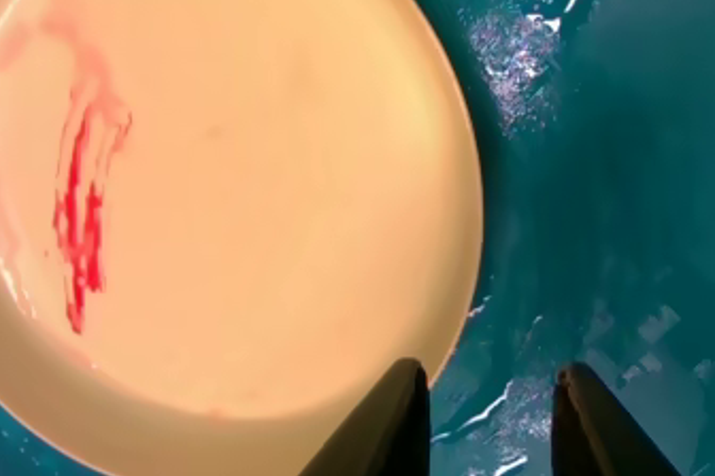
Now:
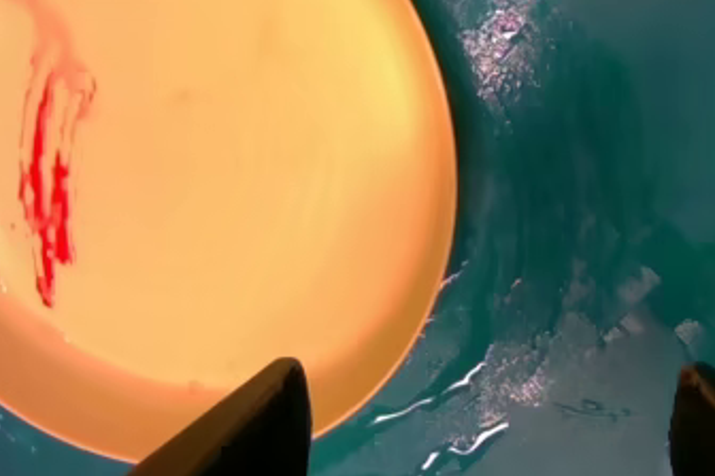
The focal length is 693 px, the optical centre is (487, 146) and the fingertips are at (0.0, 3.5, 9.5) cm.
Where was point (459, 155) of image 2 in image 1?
[485, 194]
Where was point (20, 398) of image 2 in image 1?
[47, 422]
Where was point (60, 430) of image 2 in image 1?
[84, 455]
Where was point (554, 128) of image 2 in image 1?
[577, 168]
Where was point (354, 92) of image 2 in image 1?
[382, 130]
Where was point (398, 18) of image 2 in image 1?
[427, 58]
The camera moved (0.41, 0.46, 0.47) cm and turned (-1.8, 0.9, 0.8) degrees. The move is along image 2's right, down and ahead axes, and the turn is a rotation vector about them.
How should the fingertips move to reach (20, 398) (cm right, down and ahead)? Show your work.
In image 1: (47, 422)
Lens distortion: small, but the point shifts too little to triangulate reliably
Estimated depth ≈ 21.6 cm
Right of the camera ≈ -14.8 cm
Down from the camera ≈ 8.0 cm
From the fingertips = (right, down, depth) − fingertips = (-14.8, 8.0, 21.6) − (0.0, 3.5, 9.5) = (-14.8, 4.5, 12.1) cm
Would closing now pinch that exact spot? no
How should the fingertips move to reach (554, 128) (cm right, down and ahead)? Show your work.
In image 1: (577, 168)
Lens distortion: small
Corrected for the turn = (577, 168) rotated by (1.8, -0.9, -0.8) degrees = (566, 145)
Disparity in y = 145 − 128 = 17 px
Pixels from centre = 145 − 146 = -1 px
Depth = (focal length × move down − pixels from centre × move ahead) ÷ disparity = (693 × 0.46 − (-1) × 0.47) ÷ 17 = (318.78 − (-0.47)) ÷ 17 = 319.25 ÷ 17 = 18.8 cm
Right of the camera = (x − centre x) × depth ÷ focal length = (554 − 487) × 18.8 ÷ 693 = 1.8 cm
Down from the camera = (y − centre y) × depth ÷ focal length = (128 − 146) × 18.8 ÷ 693 = -0.5 cm
From the fingertips = (right, down, depth) − fingertips = (1.8, -0.5, 18.8) − (0.0, 3.5, 9.5) = (1.8, -4.0, 9.3) cm
Would closing now pinch that exact spot? no
